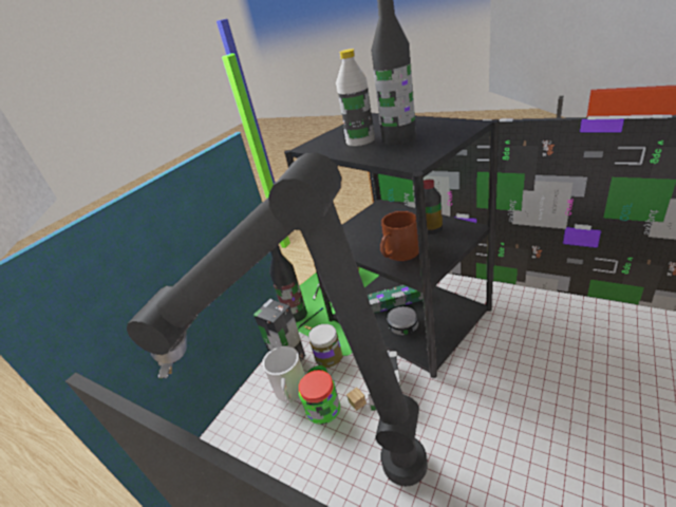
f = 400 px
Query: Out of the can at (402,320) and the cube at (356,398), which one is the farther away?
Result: the can
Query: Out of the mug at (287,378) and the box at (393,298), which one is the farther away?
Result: the box
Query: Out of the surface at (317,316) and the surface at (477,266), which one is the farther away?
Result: the surface at (477,266)
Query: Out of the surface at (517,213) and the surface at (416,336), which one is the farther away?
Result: the surface at (517,213)
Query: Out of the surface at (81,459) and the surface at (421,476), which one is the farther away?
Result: the surface at (81,459)
